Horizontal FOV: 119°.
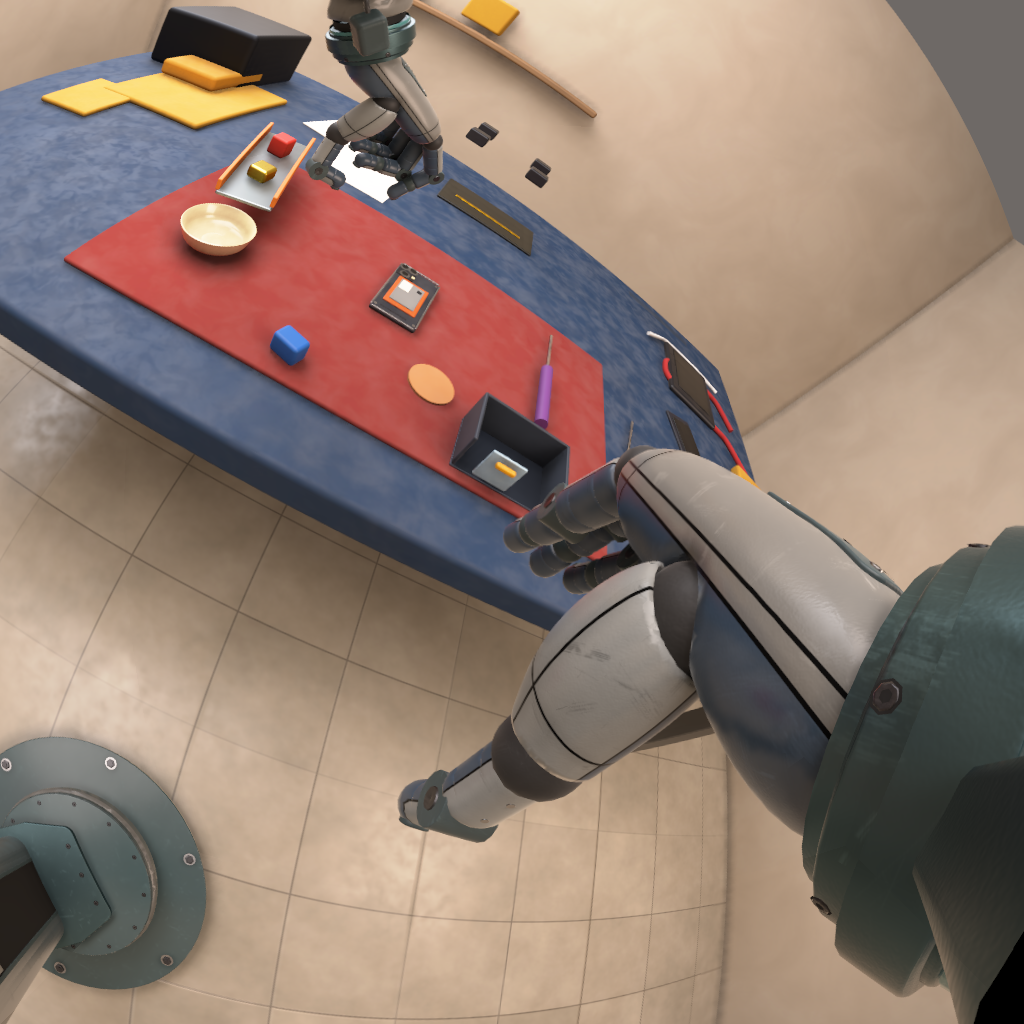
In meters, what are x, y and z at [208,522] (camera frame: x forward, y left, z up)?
(1.082, 0.764, -0.026)

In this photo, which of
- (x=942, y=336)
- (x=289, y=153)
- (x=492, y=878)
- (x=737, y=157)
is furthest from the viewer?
(x=942, y=336)

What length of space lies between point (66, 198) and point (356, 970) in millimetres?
1542

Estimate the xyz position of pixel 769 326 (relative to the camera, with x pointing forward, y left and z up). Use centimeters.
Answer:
(216.7, -131.7, 94.9)

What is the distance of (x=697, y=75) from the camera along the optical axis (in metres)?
1.324

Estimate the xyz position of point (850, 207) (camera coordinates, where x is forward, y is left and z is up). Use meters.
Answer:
(1.587, -1.557, 1.400)

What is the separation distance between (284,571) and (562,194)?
186.2cm

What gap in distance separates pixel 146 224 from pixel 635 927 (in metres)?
2.101

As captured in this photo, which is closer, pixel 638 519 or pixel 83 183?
pixel 638 519

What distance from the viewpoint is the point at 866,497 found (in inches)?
72.92

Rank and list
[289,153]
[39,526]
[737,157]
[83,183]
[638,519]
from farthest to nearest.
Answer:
[737,157], [39,526], [289,153], [83,183], [638,519]

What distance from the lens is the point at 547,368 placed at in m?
0.817

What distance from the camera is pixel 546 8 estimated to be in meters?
1.192

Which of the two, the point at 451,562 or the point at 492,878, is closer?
the point at 451,562

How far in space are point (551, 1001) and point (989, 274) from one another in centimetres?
356.5

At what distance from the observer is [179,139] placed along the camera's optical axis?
568 millimetres

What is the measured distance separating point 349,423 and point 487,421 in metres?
0.187

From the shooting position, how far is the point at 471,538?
569mm

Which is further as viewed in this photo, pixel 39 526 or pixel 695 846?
pixel 695 846

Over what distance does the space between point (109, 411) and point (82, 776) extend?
91.8cm

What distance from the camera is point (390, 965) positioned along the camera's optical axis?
0.783 m

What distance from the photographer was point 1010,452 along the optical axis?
1255mm

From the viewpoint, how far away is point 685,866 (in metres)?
1.433
